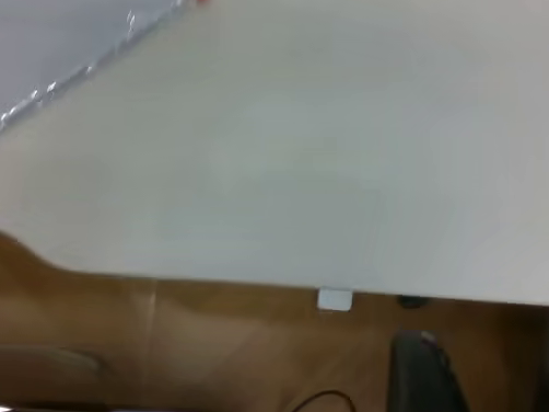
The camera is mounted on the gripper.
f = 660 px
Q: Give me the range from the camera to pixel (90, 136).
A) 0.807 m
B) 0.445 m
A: B)
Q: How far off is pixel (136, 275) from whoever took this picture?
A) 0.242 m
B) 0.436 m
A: B)
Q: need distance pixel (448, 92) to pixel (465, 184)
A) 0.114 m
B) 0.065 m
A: B)
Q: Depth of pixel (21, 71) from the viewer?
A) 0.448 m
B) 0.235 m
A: A)
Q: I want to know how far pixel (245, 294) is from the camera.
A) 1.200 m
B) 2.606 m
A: A)
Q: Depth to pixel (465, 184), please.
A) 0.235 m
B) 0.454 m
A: B)
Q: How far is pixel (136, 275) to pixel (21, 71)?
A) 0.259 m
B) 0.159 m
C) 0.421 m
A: B)
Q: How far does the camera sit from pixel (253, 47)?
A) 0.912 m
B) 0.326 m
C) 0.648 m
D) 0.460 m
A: D)
